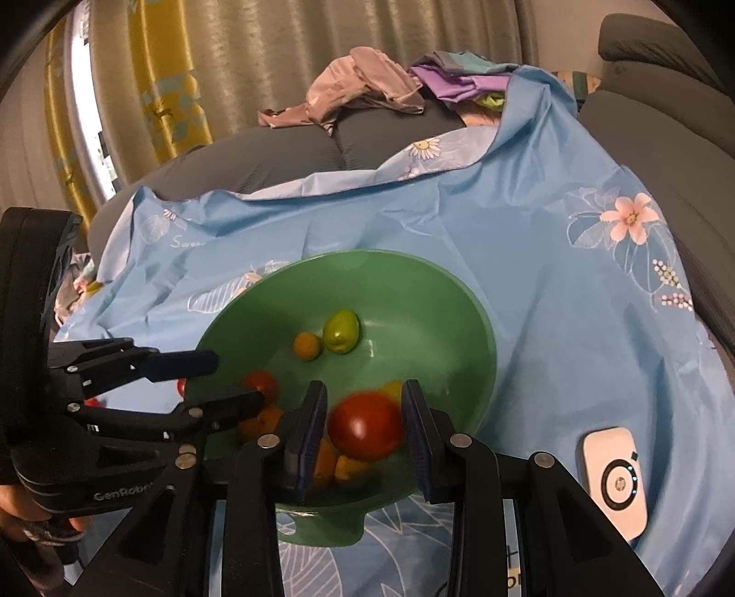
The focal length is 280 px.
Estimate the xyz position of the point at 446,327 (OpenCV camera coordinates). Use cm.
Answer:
(6.2, 1.0, 21.3)

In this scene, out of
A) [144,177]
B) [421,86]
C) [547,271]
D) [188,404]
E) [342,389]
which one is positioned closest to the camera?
[188,404]

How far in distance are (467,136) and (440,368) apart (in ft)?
1.510

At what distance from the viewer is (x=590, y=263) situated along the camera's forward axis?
31.6 cm

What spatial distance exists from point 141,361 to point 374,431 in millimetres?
145

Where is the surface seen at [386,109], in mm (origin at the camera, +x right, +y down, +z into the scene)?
(43, -438, 486)

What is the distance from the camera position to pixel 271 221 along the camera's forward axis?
1.754ft

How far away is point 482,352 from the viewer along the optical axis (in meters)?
0.155

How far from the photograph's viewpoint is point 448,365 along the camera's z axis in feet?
0.700

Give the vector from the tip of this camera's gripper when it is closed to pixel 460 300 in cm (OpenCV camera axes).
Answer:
(6.5, -4.7, 6.0)

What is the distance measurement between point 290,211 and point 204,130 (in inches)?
27.46

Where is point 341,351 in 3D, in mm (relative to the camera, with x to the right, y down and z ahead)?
(-23, 32, 251)

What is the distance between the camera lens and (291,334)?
26.5 cm

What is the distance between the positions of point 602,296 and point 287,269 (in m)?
0.375

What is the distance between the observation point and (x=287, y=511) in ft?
0.321

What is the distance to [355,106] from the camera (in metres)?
0.490

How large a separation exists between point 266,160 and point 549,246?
55.6cm

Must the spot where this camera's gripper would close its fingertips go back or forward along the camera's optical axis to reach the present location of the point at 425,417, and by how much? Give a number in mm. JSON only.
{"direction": "back", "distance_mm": 38}

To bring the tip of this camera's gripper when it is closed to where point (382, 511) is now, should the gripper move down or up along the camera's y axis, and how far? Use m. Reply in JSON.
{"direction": "down", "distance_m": 0.093}

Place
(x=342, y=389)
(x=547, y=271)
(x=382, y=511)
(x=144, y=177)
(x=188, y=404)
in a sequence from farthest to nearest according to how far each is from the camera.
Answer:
(x=144, y=177)
(x=547, y=271)
(x=342, y=389)
(x=382, y=511)
(x=188, y=404)

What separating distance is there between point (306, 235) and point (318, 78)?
1.368ft

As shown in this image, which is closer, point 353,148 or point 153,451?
point 153,451

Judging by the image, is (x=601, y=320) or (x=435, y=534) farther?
(x=601, y=320)

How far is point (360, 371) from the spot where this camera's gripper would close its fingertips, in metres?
0.115

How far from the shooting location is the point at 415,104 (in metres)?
0.454

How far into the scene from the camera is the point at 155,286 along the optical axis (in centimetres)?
37.8
